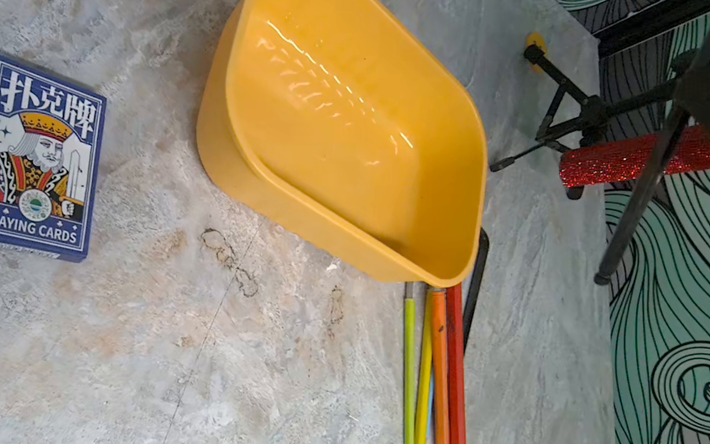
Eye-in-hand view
- Which one is more distant from the lens: point [250, 267] or point [362, 21]? Answer in a sentence.
- Point [362, 21] lies farther out.
- Estimate how far from the lens point [265, 334] is. Give it in cm. Answer in a sentence.
- I'd say 31.6 centimetres.
- Can you tell me which is farther away, point [42, 108] or point [185, 139]? Answer in a sentence.
- Point [185, 139] is further.
- Point [697, 318] or point [310, 146], farther from camera? Tell me briefly.
- Farther: point [697, 318]
- In the actual world, point [310, 146] is how far from point [42, 108], in cm? Tell me briefly.
- Close to 20.5 centimetres.
- Checking: how far is point [265, 334] from point [185, 139], in cm? Answer in a sentence.
- I get 13.8 centimetres.
- How far is point [362, 21] located from point [250, 267], in cm? Answer in a sentence.
- It comes to 19.7 centimetres.
